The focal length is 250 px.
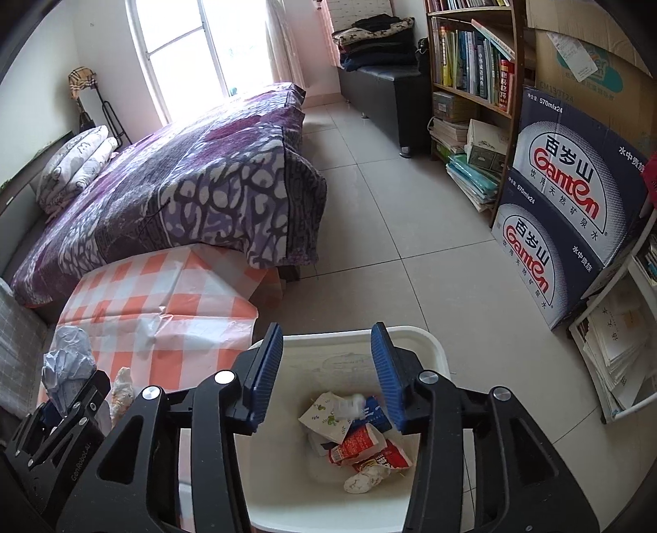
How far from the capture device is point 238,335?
0.297 metres

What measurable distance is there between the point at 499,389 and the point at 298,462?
1.365 feet

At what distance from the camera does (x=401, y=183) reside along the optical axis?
35.73 inches

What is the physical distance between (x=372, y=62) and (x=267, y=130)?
113.8 cm

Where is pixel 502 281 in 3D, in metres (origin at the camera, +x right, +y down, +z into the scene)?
(0.461, 0.038, 0.558)

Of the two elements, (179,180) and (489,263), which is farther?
(489,263)

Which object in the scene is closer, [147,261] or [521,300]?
[147,261]

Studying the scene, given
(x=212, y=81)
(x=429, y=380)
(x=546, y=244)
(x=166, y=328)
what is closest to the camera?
(x=429, y=380)

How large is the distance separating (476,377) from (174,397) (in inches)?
21.31

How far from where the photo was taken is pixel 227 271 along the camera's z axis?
48.5 cm

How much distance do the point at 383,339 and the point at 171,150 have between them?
0.846 metres

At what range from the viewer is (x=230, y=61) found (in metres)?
1.636

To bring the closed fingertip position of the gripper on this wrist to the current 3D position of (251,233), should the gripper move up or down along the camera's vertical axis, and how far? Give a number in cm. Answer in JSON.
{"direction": "up", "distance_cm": 9.9}

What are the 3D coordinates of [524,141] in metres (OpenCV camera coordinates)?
(0.467, -0.302, 0.412)

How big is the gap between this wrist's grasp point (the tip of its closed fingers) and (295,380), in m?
0.262

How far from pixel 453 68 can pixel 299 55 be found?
1696 mm

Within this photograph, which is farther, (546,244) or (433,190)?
(433,190)

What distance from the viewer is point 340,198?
0.896 meters

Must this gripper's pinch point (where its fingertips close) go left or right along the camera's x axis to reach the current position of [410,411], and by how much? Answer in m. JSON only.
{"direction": "right", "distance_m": 0.024}

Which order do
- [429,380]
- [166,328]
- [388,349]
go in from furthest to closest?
1. [166,328]
2. [388,349]
3. [429,380]

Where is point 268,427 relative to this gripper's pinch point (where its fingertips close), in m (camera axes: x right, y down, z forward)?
(-0.080, 0.172, 0.147)

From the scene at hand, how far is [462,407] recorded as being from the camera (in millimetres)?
63

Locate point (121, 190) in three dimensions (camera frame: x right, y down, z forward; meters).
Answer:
(-0.594, -0.221, 0.520)

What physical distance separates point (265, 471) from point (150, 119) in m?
2.944

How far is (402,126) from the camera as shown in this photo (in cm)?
89.9

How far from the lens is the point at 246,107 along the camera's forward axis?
82.4cm

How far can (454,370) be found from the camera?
450 millimetres
